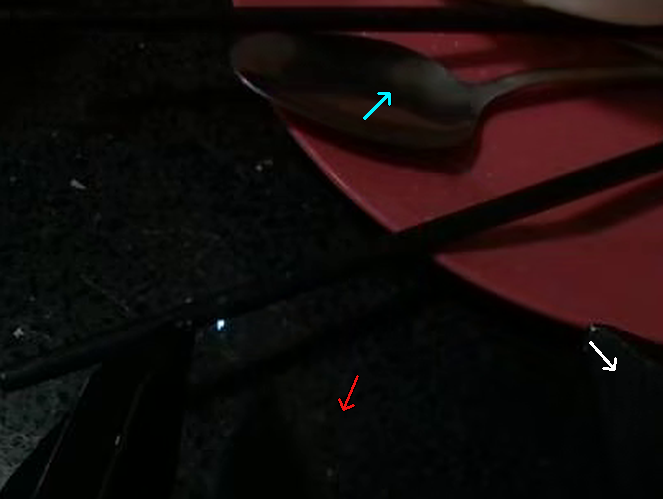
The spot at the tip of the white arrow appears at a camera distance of ten centimetres.
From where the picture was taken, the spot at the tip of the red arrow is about fourteen centimetres away.
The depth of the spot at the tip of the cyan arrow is sixteen centimetres.
